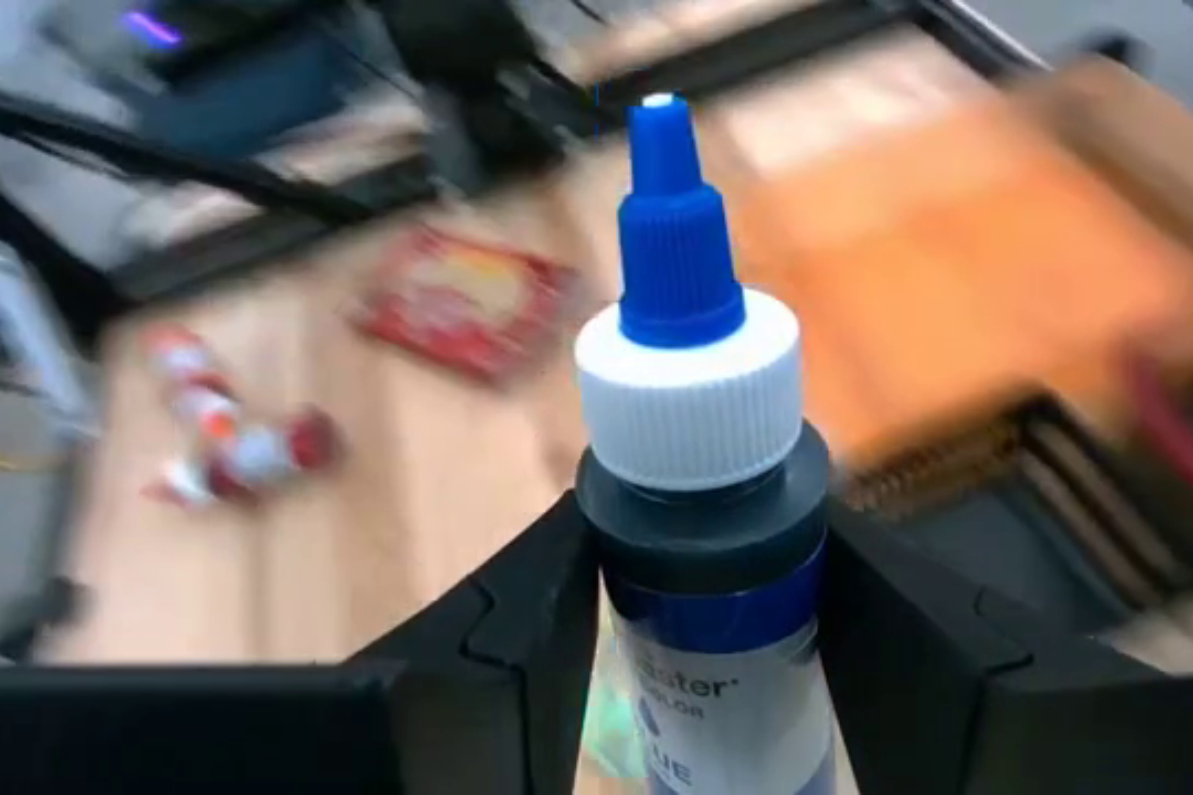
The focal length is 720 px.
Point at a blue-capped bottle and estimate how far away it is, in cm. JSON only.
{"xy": [705, 464], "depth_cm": 7.9}
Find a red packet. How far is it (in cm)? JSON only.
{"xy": [465, 297], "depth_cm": 51.1}
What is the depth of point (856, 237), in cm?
48.2
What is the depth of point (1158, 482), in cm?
30.6
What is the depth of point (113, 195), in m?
0.665
